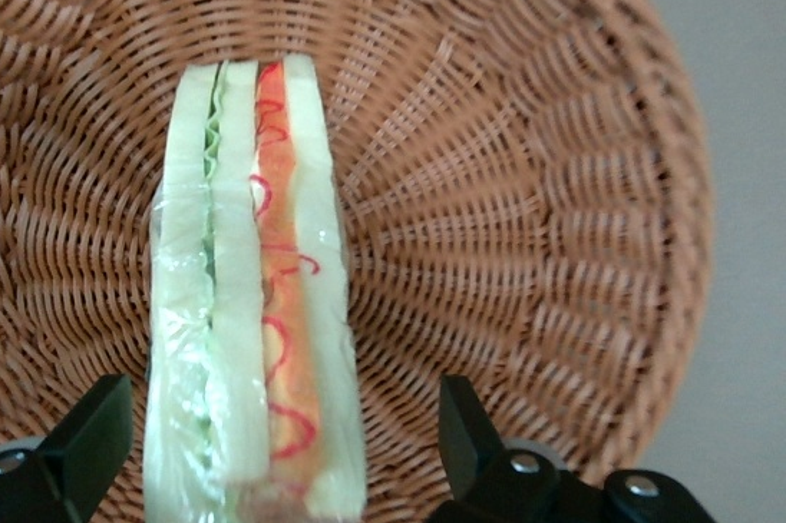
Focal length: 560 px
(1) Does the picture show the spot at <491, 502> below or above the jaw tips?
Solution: below
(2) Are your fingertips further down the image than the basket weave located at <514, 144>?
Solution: yes
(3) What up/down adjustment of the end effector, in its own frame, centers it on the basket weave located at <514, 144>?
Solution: 68 mm up
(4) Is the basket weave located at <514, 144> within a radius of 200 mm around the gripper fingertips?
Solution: yes
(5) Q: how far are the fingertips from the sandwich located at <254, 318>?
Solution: about 38 mm
